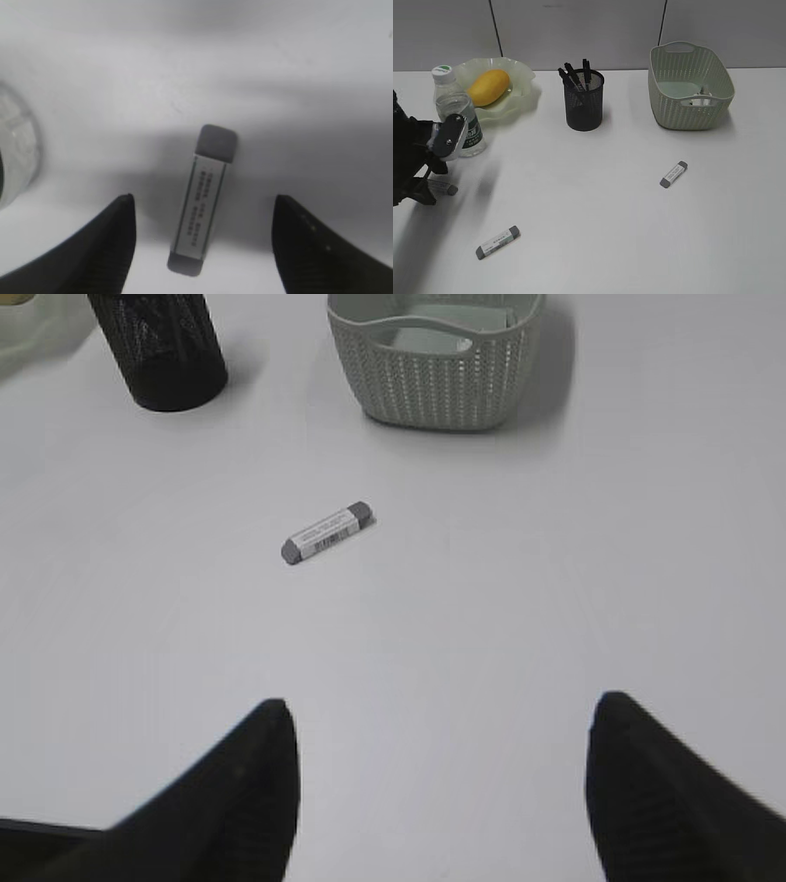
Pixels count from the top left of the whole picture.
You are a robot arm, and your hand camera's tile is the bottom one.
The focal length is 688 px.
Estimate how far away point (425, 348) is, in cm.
53.7
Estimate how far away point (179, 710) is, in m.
0.38
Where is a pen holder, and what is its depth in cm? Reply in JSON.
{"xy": [159, 352], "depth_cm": 50.9}
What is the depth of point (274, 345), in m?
0.59
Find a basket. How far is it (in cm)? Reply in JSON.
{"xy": [437, 373], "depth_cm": 46.9}
